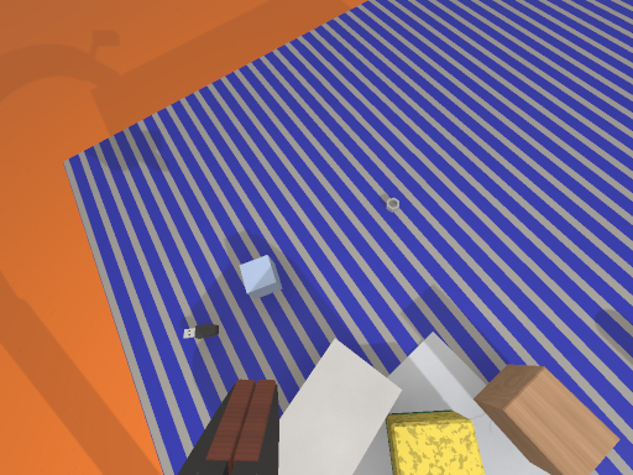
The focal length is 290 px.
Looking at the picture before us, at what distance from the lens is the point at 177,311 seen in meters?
0.297

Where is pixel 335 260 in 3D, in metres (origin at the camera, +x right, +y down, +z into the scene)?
(0.020, 0.024, 0.300)

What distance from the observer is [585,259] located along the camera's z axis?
27.5 centimetres

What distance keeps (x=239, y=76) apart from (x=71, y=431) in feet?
3.556

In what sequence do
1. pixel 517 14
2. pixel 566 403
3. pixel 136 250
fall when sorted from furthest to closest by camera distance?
pixel 517 14 > pixel 136 250 > pixel 566 403

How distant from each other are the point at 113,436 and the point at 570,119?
4.014 ft

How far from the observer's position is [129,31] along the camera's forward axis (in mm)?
1553

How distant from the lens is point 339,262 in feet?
0.979

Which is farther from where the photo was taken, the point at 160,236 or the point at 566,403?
the point at 160,236

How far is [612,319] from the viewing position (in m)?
0.253

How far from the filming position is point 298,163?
0.350 m

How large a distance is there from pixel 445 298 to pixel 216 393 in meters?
0.229

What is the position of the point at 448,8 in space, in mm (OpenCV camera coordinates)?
(194, -338, 427)

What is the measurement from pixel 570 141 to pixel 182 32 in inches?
70.96

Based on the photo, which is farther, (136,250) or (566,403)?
(136,250)

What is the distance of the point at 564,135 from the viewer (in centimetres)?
32.7

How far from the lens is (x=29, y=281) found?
41.08 inches
